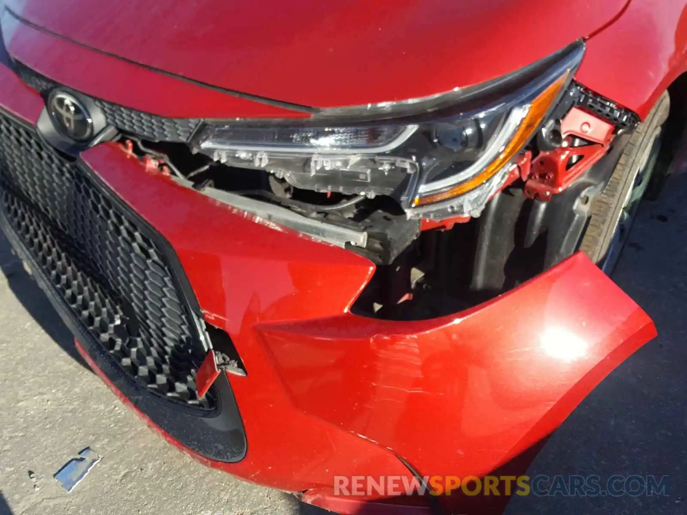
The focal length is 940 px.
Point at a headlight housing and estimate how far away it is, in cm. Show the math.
Location: (405, 140)
Endpoints: (194, 149), (545, 116)
Size in the image = sqrt((545 - 194)**2 + (149 - 116)**2) = 353 px
Physical size ~ 64.2 cm
Distance from the camera = focal length * physical size / size in the image = 940 * 64.2 / 353 = 171.0 cm
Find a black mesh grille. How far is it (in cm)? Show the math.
Location: (123, 114)
Endpoints: (14, 68), (189, 137)
Size in the image = sqrt((189 - 14)**2 + (137 - 68)**2) = 188 px
Physical size ~ 36.4 cm
Distance from the camera = focal length * physical size / size in the image = 940 * 36.4 / 188 = 182.0 cm
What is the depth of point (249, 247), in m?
1.71
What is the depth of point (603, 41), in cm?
187.2
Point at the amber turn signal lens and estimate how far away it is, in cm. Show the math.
Location: (509, 149)
Endpoints: (413, 204), (569, 73)
Size in the image = sqrt((569 - 413)**2 + (204 - 73)**2) = 204 px
Physical size ~ 37.6 cm
Distance from the camera = focal length * physical size / size in the image = 940 * 37.6 / 204 = 173.3 cm
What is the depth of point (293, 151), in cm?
171.9
